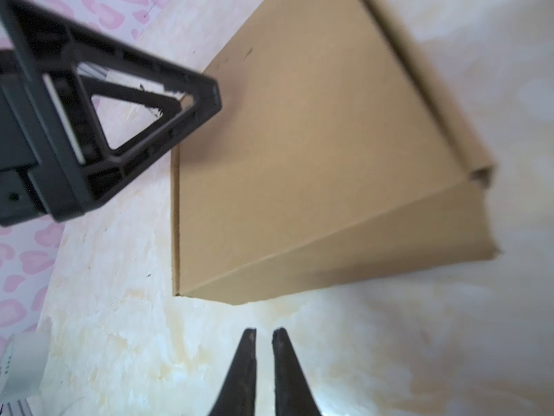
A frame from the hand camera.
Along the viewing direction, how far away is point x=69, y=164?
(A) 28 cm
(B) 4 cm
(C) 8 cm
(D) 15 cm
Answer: (C) 8 cm
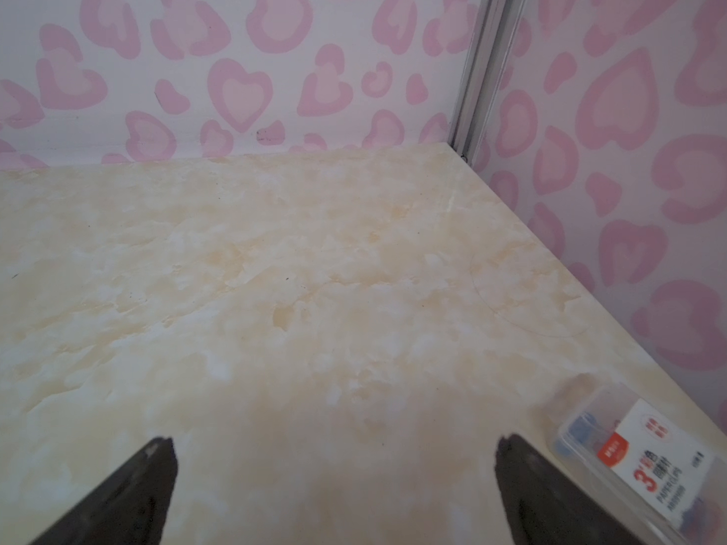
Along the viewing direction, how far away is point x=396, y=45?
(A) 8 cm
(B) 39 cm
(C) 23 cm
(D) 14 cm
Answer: (B) 39 cm
